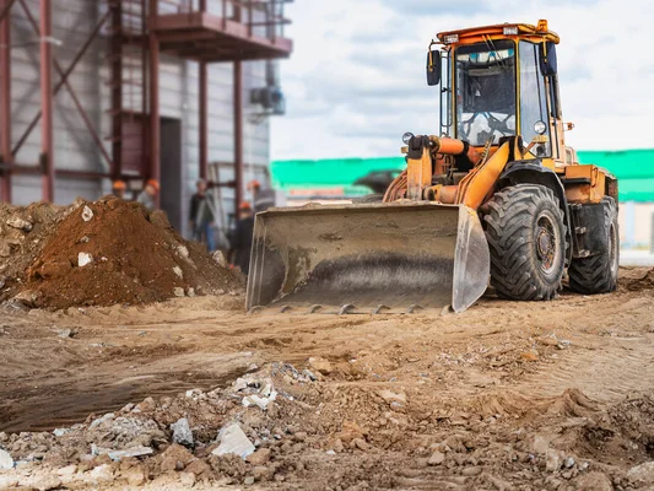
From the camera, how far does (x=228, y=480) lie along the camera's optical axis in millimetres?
4969

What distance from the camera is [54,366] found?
8155mm

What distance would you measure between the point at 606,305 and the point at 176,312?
15.0 ft

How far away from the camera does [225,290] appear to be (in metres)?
13.0

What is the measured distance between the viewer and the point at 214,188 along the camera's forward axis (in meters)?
25.3

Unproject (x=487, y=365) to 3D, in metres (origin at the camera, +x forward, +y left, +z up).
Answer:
(7.44, -1.16, -0.86)

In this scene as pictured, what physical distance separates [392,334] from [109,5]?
15.7 m

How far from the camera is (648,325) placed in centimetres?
894

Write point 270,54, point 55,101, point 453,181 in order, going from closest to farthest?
point 453,181 → point 55,101 → point 270,54

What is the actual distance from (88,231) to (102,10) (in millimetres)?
11392

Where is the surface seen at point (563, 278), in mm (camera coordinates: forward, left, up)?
(13431, -3087, -424)

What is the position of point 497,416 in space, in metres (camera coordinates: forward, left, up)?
(6.08, -1.01, -1.01)

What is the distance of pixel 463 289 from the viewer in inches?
385

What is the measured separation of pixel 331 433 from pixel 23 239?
8.09 m

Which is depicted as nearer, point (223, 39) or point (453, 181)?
point (453, 181)

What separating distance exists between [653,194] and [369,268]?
15.7 m

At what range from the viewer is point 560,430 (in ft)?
18.6

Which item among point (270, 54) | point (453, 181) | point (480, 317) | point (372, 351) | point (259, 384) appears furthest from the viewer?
point (270, 54)

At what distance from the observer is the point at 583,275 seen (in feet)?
40.3

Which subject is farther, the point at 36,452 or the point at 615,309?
the point at 615,309

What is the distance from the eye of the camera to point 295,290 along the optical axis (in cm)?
1086

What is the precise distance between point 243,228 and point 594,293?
6850mm

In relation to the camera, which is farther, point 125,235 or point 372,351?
point 125,235
